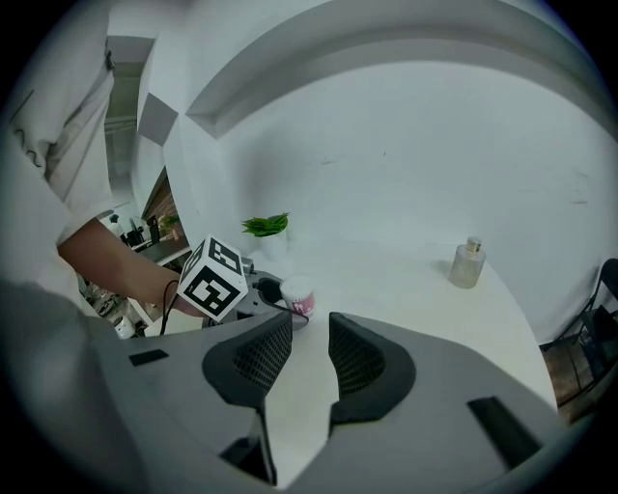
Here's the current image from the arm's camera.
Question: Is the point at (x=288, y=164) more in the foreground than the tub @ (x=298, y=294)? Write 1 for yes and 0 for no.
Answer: 0

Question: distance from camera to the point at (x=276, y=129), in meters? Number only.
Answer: 0.462

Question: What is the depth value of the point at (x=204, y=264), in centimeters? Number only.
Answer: 13.5

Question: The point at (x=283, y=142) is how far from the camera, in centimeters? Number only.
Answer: 47.4

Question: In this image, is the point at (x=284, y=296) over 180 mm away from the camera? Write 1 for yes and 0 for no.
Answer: 1

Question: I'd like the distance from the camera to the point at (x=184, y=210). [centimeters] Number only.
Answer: 69.9

